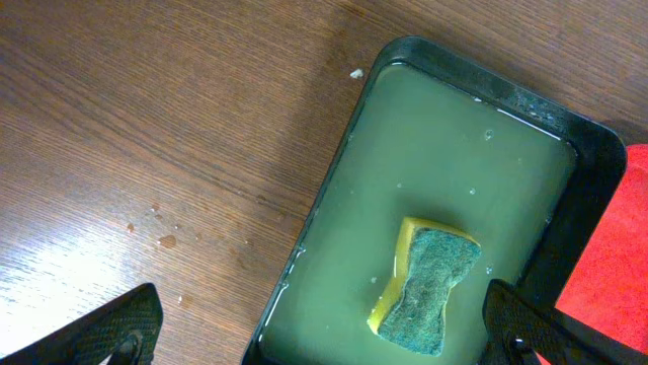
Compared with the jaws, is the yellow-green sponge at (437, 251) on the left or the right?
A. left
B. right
B. right
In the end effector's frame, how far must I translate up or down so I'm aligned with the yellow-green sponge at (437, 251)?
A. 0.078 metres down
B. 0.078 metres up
A. 0.078 metres down
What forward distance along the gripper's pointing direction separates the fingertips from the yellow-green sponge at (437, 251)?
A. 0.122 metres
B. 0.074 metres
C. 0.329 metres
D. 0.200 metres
A. 0.122 metres
